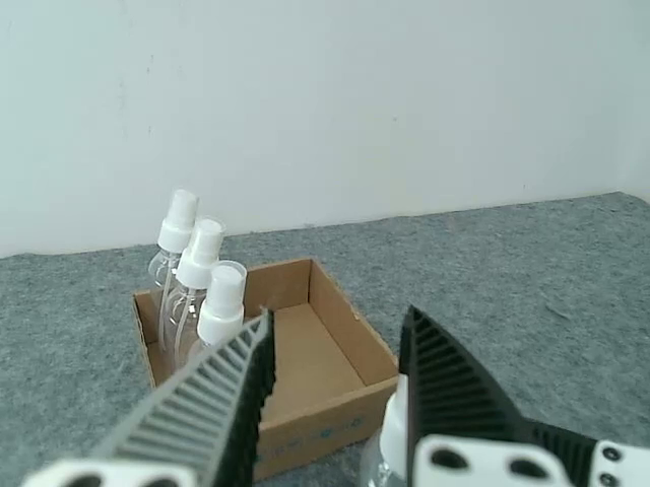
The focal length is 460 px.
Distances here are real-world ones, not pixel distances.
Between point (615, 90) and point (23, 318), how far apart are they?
79.8cm

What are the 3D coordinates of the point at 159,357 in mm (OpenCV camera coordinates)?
(-134, 92, 378)

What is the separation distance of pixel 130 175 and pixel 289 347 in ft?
0.852

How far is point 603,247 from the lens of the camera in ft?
2.025

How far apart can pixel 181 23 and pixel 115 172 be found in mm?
167

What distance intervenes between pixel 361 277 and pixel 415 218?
0.174 metres

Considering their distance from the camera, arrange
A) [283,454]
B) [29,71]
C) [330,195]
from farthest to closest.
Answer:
[330,195] → [29,71] → [283,454]

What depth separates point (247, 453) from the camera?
9.2 cm

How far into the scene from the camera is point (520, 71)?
1.954ft

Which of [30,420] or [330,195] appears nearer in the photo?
[30,420]

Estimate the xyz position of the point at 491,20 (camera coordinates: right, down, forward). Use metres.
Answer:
(0.199, -0.267, 0.545)

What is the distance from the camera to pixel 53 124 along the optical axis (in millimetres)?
446

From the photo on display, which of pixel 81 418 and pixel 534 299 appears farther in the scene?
pixel 534 299

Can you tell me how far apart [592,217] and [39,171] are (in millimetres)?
729

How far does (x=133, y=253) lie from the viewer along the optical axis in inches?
20.18

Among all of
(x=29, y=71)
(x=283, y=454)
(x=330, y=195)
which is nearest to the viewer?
(x=283, y=454)

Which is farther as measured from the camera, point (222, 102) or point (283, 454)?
point (222, 102)

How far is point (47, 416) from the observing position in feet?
1.079

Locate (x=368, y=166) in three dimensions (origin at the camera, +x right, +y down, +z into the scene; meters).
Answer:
(0.058, -0.102, 0.592)

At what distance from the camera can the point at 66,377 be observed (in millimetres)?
359

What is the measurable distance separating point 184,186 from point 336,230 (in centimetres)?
19.5

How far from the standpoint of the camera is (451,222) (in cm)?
63.8

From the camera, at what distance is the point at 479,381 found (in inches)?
3.70
